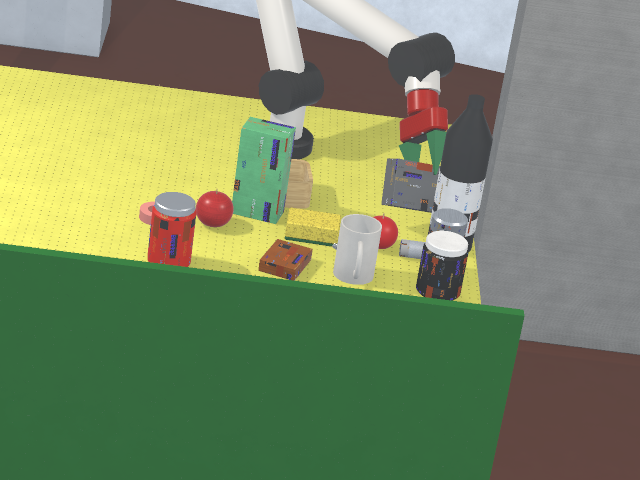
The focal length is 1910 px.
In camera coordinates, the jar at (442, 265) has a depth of 11.3 feet.
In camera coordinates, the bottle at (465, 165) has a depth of 11.7 feet.
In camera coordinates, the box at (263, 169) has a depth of 11.9 feet.
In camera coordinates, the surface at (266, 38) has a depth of 12.7 feet.
